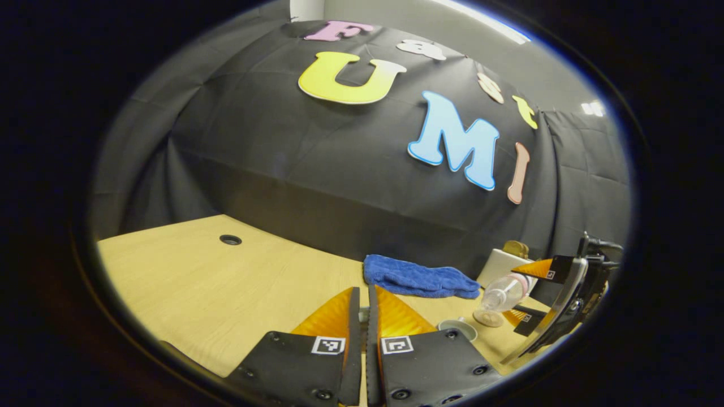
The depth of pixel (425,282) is 39.8 centimetres.
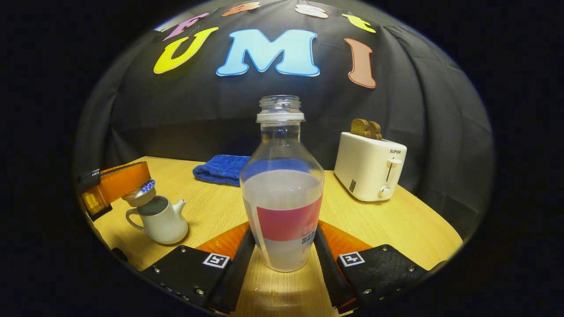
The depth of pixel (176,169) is 37.9 centimetres.
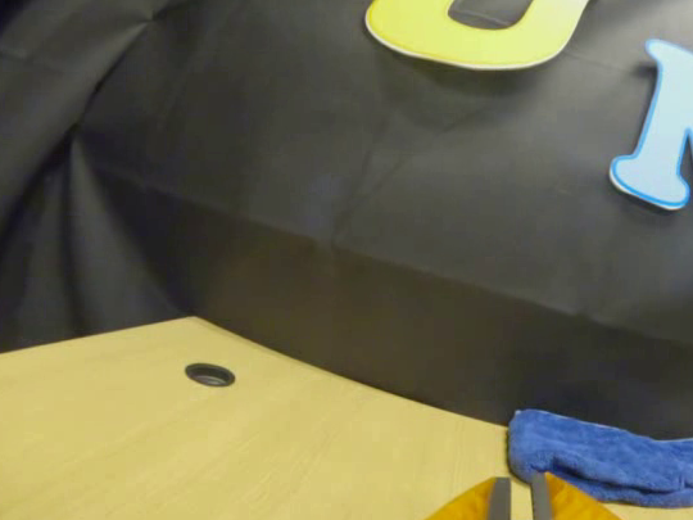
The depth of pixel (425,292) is 50.3 centimetres.
